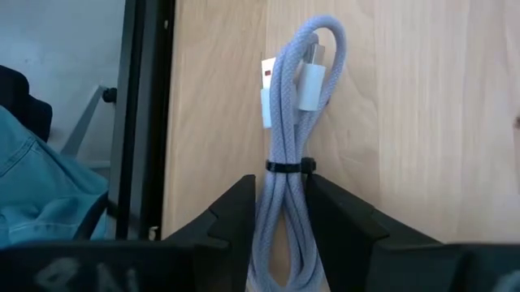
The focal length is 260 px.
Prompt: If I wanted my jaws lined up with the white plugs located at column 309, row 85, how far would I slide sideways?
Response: 0.9 cm right.

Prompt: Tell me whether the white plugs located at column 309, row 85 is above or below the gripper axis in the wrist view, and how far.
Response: 4.2 cm up.

